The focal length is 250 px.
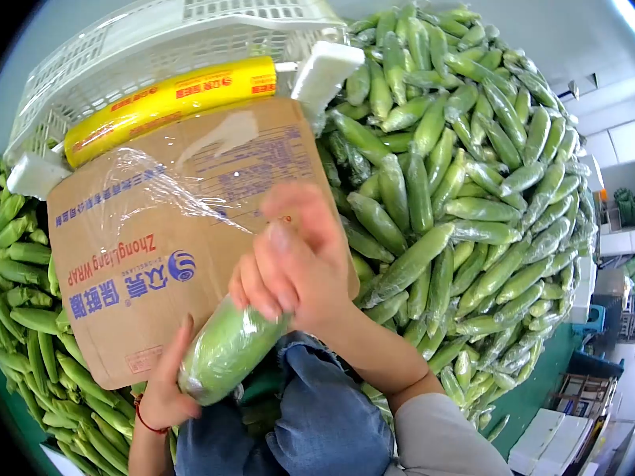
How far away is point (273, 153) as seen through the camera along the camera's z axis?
339 millimetres

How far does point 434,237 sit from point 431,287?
6.00 inches

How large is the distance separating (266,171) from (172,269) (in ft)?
0.62

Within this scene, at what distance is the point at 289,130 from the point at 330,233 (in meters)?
0.25

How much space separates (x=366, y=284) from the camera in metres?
0.58

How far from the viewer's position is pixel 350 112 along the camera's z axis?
0.55m

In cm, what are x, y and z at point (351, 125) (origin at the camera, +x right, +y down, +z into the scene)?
(7.7, -26.5, 52.7)

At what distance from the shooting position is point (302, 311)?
6.13 inches

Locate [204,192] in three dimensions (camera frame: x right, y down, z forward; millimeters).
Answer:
(-153, -61, 301)

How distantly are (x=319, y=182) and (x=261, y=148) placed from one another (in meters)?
0.10

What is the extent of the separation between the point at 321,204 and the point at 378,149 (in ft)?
1.54

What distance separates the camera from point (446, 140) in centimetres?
50.2

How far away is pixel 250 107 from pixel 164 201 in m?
0.19

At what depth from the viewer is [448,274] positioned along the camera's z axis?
0.57m

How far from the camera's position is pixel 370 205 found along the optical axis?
0.52 m

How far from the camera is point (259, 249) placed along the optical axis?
153mm

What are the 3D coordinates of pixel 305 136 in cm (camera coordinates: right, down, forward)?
(-2.1, -15.7, 35.4)

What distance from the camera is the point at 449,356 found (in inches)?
23.66
